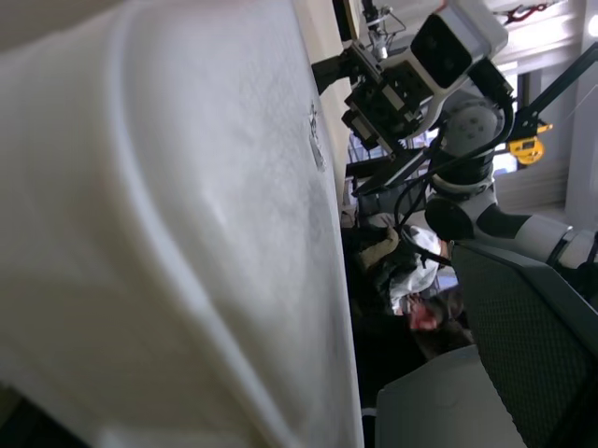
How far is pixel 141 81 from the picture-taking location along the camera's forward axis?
0.084 m

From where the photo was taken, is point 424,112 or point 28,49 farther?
point 424,112

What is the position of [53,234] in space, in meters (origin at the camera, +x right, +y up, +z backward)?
(-0.068, -0.003, -0.102)

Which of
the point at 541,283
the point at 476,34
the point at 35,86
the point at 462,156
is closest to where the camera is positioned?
the point at 541,283

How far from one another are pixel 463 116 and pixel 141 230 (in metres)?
0.315

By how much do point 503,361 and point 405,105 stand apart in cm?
22.2

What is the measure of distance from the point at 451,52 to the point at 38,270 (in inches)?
9.71

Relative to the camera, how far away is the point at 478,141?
338mm

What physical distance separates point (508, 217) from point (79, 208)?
411mm

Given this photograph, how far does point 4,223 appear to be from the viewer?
0.277ft

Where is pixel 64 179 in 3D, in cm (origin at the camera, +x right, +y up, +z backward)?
(-5.6, 1.1, -8.8)

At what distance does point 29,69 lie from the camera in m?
0.097

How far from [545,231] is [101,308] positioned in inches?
15.99

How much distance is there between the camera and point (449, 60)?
0.770 feet

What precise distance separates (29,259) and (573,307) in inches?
5.24

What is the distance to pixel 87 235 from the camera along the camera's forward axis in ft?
0.341

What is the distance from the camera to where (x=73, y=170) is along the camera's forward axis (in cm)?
8.5

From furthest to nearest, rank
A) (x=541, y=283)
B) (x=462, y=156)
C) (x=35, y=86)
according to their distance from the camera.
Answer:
1. (x=462, y=156)
2. (x=35, y=86)
3. (x=541, y=283)

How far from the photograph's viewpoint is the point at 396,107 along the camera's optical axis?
0.268 m

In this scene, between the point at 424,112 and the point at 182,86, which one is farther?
the point at 424,112

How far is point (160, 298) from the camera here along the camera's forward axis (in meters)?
0.112

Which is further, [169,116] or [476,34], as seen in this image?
[476,34]

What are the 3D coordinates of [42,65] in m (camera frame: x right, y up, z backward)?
(-0.072, 0.045, -0.103)
